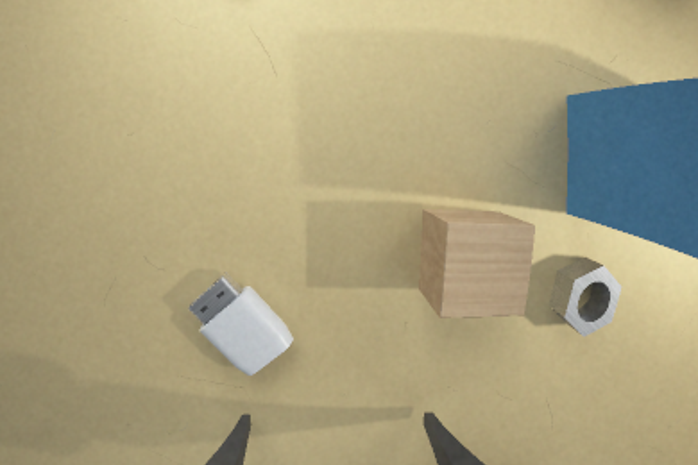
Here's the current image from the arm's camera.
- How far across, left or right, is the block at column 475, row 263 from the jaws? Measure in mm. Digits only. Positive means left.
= -38
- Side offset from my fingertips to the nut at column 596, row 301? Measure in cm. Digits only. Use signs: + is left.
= -10.7
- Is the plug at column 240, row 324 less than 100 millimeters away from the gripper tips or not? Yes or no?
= Yes.
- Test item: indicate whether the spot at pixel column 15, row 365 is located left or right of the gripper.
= left
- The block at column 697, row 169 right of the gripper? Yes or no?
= Yes.
